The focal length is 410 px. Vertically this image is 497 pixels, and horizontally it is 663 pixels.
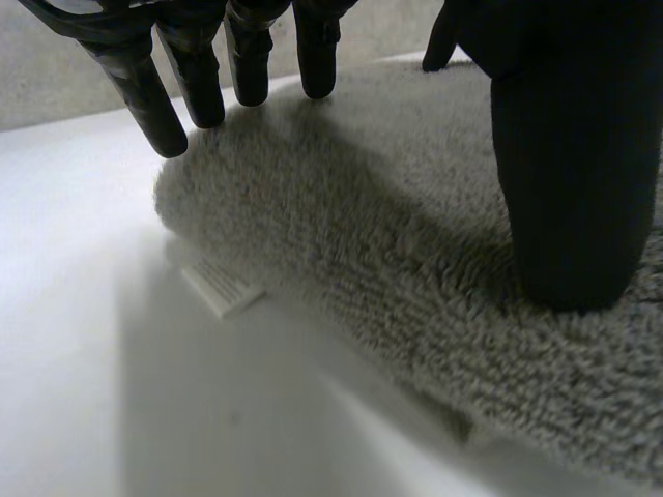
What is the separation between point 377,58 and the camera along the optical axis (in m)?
0.752

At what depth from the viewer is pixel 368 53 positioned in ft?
2.423

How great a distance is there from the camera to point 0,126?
1.730 feet

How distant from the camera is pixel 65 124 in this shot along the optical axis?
1.731 feet

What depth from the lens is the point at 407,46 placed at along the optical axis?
77.4 centimetres

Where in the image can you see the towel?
(414, 280)

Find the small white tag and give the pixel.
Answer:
(222, 288)

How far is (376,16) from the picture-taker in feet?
2.357
